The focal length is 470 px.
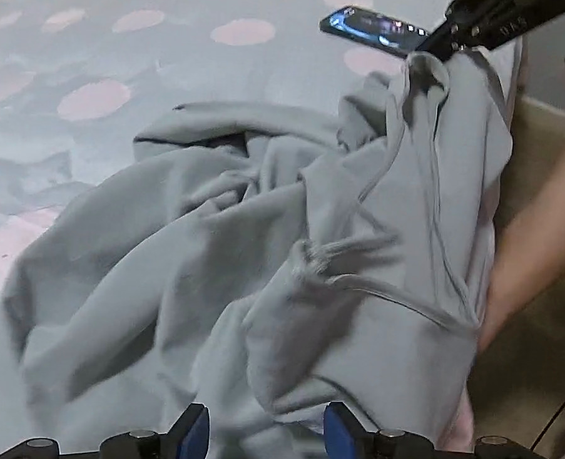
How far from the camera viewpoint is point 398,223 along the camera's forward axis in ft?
0.69

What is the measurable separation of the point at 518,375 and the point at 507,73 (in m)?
0.52

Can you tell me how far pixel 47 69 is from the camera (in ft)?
1.50

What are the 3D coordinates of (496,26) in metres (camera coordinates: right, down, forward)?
(0.138, -0.138, 0.264)

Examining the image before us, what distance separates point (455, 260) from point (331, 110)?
0.688 ft

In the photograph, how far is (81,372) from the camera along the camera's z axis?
20.1 centimetres

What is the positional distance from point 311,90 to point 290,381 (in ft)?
0.96

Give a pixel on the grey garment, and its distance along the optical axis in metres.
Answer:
(217, 236), 0.217 metres

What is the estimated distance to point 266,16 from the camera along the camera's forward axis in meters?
0.51

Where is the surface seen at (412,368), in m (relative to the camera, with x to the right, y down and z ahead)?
(0.048, 0.050, 0.162)

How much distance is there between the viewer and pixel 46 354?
20.0 cm

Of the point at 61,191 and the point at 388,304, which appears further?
the point at 61,191

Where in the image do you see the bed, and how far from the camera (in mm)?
[29,49], 509 mm

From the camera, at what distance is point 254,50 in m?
0.45

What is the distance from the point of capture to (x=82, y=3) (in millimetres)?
609

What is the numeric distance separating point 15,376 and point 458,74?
1.083 ft

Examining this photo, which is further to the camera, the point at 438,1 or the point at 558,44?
the point at 558,44

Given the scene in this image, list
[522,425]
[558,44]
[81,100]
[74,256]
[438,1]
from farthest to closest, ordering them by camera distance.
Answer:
[558,44] → [522,425] → [438,1] → [81,100] → [74,256]

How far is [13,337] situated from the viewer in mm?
213
